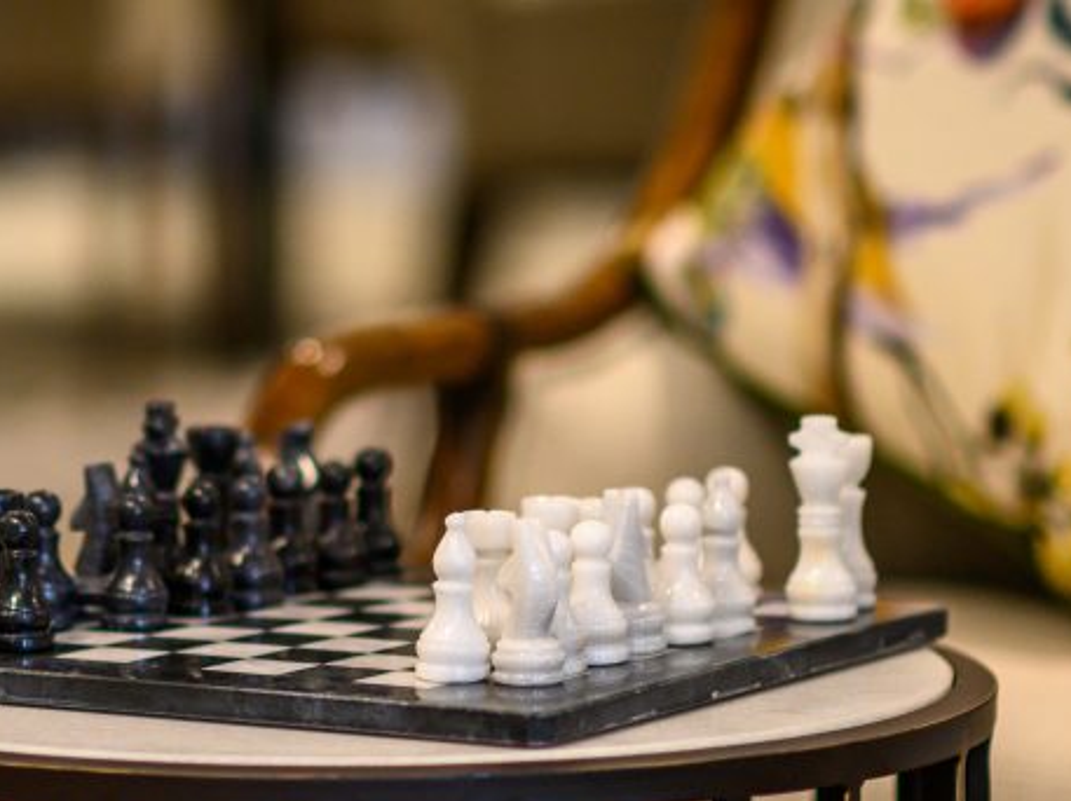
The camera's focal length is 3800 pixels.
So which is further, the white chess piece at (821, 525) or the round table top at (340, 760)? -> the white chess piece
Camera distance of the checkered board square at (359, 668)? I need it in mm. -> 1528 mm
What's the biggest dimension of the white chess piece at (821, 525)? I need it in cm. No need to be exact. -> 9 cm
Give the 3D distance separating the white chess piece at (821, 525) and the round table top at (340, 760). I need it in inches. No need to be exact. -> 15 in
